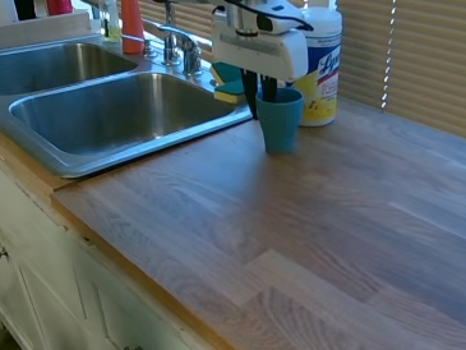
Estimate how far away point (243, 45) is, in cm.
82.7
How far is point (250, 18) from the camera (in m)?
0.754
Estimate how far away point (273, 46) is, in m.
0.778
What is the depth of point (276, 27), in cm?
73.2
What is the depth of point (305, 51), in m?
0.772
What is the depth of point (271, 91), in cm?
84.3
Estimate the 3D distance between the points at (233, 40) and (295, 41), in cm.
13.7
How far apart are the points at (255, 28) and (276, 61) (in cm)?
5.9
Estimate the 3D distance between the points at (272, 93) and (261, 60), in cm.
6.3
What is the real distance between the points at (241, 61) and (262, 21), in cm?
11.3
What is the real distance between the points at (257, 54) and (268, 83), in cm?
5.2
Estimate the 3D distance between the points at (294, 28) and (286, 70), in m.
0.063
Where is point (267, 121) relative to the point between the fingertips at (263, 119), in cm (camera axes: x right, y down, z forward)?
0.7, 0.8, -2.2
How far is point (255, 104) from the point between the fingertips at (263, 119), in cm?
3.1
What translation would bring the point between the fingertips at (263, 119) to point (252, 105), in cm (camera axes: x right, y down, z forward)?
-2.0, -2.3, -1.2
